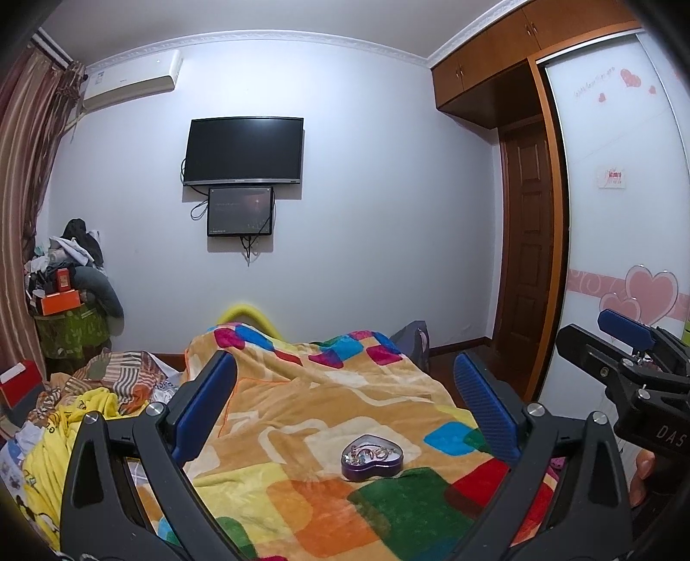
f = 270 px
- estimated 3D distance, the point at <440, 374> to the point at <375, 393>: 4.5 feet.
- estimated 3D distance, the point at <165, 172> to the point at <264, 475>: 5.5 feet.
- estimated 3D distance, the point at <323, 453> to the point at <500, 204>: 7.6 feet.
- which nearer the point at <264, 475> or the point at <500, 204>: The point at <264, 475>.
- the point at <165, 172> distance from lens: 4.2 feet.
